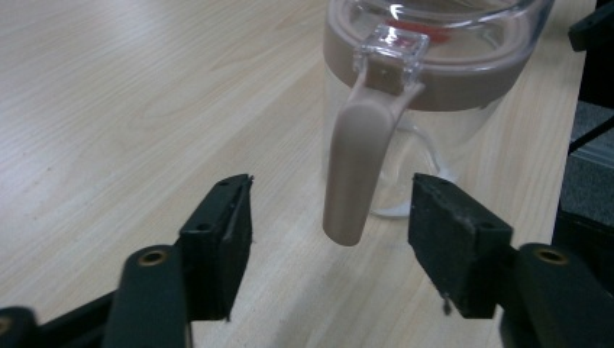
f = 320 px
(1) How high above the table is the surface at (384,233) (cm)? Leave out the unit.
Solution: 0.0
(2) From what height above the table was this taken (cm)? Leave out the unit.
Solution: 14.9
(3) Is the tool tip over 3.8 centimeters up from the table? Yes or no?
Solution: Yes
